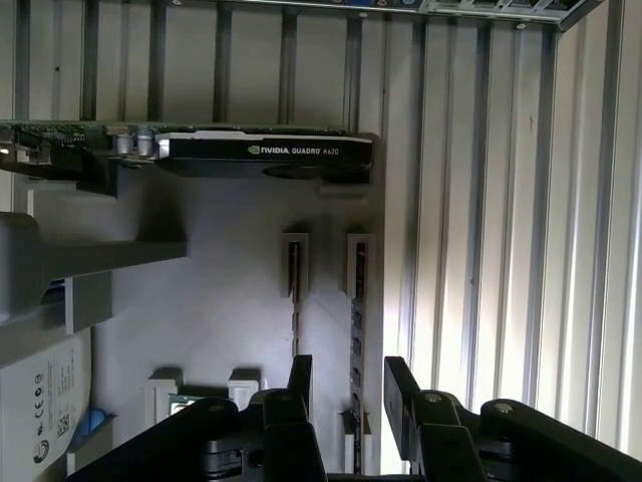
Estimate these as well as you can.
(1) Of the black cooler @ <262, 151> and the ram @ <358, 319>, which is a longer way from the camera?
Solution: I'd go with the ram.
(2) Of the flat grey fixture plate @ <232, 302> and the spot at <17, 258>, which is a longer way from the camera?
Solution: I'd go with the flat grey fixture plate @ <232, 302>.
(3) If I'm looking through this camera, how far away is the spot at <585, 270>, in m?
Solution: Estimated at 0.25 m.
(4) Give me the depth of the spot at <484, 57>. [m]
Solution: It's roughly 0.24 m from the lens.
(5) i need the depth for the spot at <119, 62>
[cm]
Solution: Looks like 23 cm.
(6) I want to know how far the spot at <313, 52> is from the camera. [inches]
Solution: It's roughly 9 in from the lens.
